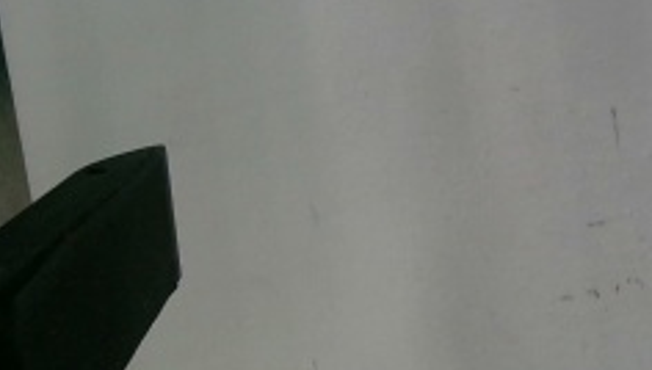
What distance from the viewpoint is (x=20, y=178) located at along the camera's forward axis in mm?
368

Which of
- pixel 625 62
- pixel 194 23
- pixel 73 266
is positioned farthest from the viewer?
pixel 194 23

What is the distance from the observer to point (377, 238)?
0.794 ft

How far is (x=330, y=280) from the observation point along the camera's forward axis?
0.246 m

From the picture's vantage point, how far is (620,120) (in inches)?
8.84

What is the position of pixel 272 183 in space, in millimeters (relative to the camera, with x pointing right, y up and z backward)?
(-21, 1, -246)

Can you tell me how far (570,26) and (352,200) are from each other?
0.111 metres

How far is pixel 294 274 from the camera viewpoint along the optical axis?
24.8cm

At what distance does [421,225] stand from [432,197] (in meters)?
0.012

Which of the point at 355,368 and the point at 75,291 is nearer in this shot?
the point at 75,291

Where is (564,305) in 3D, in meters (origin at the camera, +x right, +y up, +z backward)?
(0.096, -0.048, -0.235)

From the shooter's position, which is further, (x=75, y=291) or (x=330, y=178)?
(x=330, y=178)

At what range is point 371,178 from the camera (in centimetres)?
24.0

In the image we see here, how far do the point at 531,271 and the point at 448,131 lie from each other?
65 mm

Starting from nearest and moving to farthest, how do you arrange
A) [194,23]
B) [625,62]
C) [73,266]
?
[73,266]
[625,62]
[194,23]

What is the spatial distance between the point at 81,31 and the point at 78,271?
20.1 centimetres

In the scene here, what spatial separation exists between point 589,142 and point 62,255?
20.6 centimetres

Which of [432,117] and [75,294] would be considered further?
[432,117]

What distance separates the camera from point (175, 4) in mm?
243

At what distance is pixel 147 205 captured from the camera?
0.301 feet

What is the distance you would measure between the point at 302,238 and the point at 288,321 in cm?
3.4

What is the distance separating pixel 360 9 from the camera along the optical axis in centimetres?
23.4

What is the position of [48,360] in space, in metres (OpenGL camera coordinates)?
(-0.030, -0.019, -0.070)
